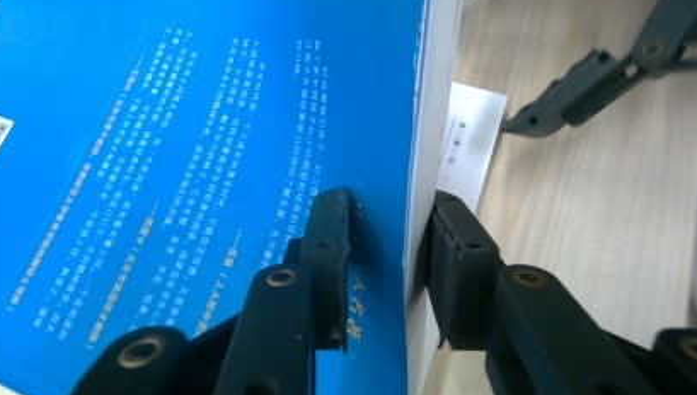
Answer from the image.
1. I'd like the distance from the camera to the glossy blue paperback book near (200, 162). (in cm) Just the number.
18.3
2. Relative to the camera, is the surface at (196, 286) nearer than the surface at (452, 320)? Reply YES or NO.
NO
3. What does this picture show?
Black gripper jaws hold the edge of a blue book printed with columns of white and yellowish characters, with a light wood-grain surface, a piece of white paper and another black jointed part to the right.
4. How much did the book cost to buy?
I can't tell from the photo what the book cost.
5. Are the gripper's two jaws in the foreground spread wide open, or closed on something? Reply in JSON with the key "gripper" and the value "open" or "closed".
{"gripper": "closed"}
